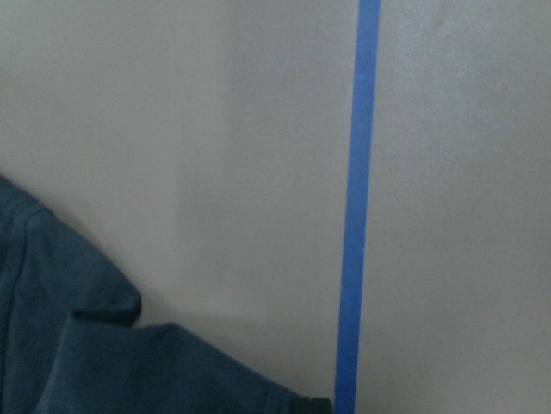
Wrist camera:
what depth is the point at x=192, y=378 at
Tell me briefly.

Looking through the camera, the point at x=192, y=378 is about 17.6 cm away.

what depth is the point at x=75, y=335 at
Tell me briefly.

Looking through the camera, the point at x=75, y=335 is about 17.4 cm away.

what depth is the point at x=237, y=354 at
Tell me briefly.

Looking through the camera, the point at x=237, y=354 is about 19.7 cm away.

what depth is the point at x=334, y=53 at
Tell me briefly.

Looking through the camera, the point at x=334, y=53 is about 19.7 cm away.

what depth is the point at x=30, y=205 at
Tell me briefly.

Looking through the camera, the point at x=30, y=205 is about 22.0 cm away.

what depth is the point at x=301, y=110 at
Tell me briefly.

Looking through the camera, the point at x=301, y=110 is about 19.9 cm away.

